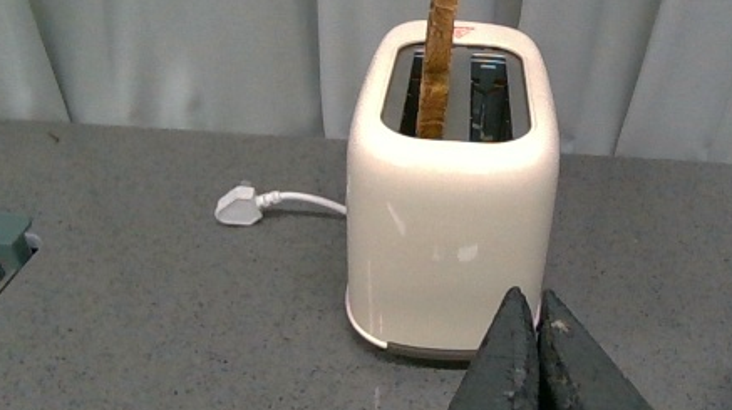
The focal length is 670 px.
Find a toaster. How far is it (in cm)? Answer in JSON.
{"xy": [451, 213], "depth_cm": 37.9}
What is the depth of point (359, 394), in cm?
42.8
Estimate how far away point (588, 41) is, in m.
0.64
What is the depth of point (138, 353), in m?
0.44
